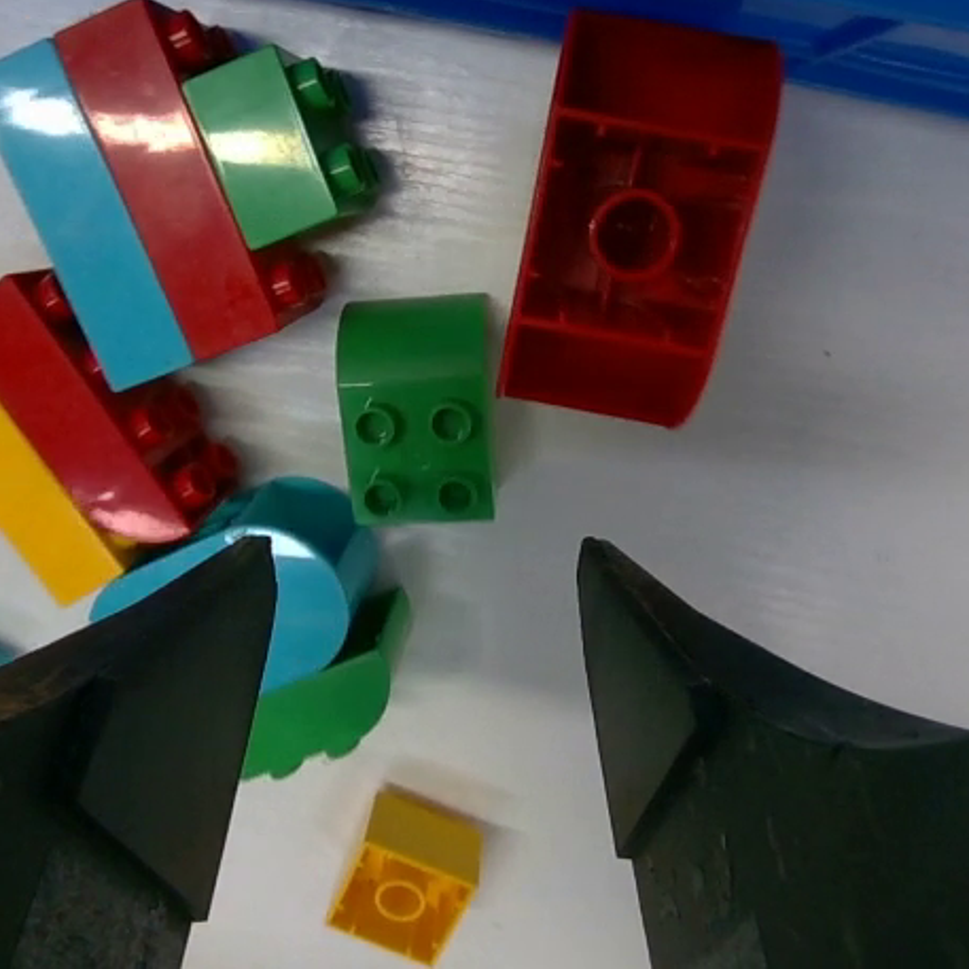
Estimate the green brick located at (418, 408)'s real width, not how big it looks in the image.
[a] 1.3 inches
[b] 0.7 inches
a
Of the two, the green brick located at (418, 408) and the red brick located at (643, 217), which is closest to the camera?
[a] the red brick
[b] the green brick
a
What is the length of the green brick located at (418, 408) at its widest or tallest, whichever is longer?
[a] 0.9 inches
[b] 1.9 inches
b
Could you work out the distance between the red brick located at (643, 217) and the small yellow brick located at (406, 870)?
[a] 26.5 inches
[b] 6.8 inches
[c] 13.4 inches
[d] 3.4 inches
b
